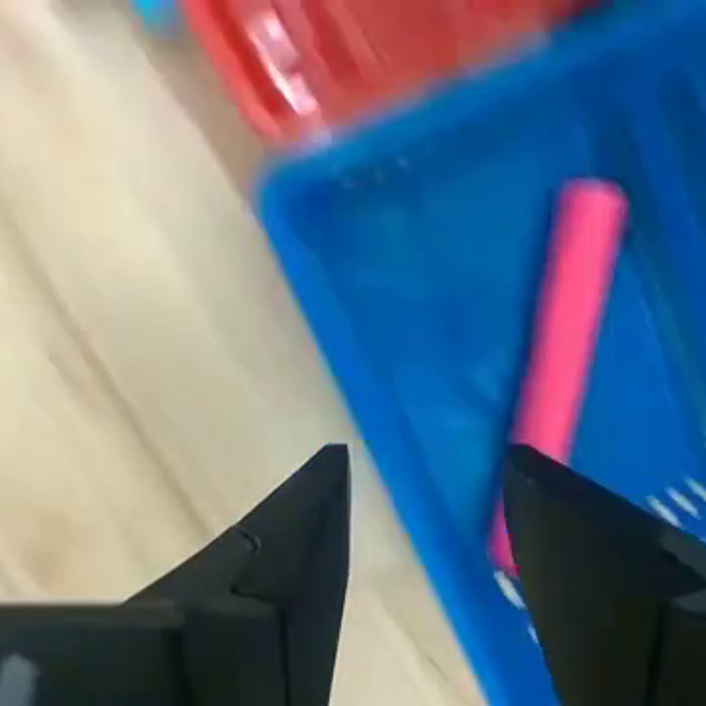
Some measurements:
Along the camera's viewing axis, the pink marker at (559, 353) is 0.19 m out.
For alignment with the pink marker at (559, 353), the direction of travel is right.
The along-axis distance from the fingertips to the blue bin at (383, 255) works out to 0.10 m.
